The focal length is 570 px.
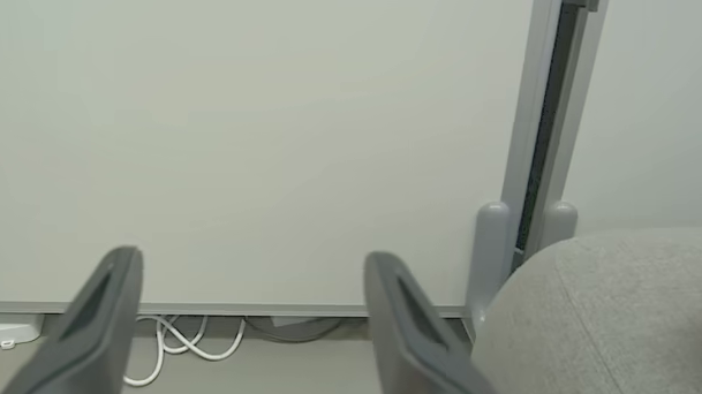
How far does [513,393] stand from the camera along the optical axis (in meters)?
0.400

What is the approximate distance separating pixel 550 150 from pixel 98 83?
54.8cm

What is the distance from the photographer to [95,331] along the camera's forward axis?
79 mm

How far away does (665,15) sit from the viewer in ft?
2.145

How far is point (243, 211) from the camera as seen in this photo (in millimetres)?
727

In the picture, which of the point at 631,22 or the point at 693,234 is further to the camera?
the point at 631,22

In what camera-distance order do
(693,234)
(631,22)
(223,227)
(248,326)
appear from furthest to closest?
(248,326)
(223,227)
(631,22)
(693,234)

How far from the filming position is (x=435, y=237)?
30.02 inches

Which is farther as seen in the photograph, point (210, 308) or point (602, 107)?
point (210, 308)

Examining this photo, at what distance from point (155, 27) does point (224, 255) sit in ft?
1.004

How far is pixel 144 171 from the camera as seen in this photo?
693 mm

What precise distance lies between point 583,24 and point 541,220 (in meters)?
0.238

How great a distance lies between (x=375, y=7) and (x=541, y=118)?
0.800ft

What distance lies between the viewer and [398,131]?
27.38 inches

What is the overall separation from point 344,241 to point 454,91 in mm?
232

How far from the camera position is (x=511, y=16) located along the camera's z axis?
2.127 ft

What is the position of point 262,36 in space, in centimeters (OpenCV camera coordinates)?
(-10.1, -17.9, 63.5)

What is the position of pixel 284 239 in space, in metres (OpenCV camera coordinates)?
(-0.091, 0.056, 0.750)

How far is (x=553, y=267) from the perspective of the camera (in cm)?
44.9

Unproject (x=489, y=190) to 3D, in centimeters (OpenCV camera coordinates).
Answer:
(16.7, -0.6, 73.7)

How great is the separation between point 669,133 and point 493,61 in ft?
0.744

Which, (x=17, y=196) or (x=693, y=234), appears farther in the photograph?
(x=17, y=196)

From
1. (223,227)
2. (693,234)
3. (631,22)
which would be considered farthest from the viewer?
(223,227)
